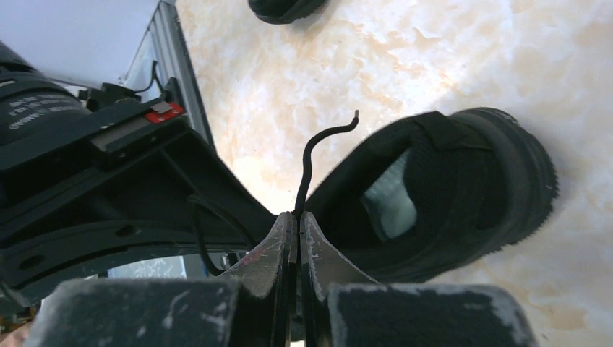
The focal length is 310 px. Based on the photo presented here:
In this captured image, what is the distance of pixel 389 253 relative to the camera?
16.4cm

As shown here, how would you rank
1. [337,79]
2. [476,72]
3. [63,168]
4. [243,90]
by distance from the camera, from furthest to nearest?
1. [243,90]
2. [337,79]
3. [476,72]
4. [63,168]

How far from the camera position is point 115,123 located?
141 mm

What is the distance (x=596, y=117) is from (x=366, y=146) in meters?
0.134

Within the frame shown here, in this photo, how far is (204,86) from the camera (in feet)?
1.662

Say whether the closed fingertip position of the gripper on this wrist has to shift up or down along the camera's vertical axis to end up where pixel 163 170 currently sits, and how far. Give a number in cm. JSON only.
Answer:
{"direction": "up", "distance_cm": 2.3}

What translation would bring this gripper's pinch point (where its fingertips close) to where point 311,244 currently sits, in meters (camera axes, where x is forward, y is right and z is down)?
(-0.049, 0.006, 0.002)

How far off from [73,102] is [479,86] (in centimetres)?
25.3

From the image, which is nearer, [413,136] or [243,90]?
[413,136]

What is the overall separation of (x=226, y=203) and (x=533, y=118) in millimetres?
199

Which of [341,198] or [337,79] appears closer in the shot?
[341,198]

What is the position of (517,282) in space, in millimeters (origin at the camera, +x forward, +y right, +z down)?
(200, 137, 69)

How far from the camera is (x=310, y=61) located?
1.123 feet

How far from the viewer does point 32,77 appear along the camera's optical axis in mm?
156

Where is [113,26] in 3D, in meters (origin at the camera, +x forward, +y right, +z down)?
(0.667, -0.418, -0.322)

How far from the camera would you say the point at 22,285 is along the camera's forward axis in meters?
0.125

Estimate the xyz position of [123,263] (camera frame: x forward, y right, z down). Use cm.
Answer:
(15.6, -9.2, 4.4)

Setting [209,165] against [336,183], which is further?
[336,183]

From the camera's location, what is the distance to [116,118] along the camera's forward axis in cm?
14.3

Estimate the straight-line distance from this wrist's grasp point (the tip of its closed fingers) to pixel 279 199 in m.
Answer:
0.219

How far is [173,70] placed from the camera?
57.7 centimetres

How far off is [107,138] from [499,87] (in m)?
0.238

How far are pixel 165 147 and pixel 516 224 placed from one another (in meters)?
0.189

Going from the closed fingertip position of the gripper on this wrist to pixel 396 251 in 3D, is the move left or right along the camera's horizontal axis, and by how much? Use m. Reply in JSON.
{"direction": "right", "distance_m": 0.050}

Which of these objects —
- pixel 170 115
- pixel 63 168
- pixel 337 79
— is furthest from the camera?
pixel 337 79

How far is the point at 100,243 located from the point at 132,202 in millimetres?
23

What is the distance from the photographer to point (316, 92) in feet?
1.093
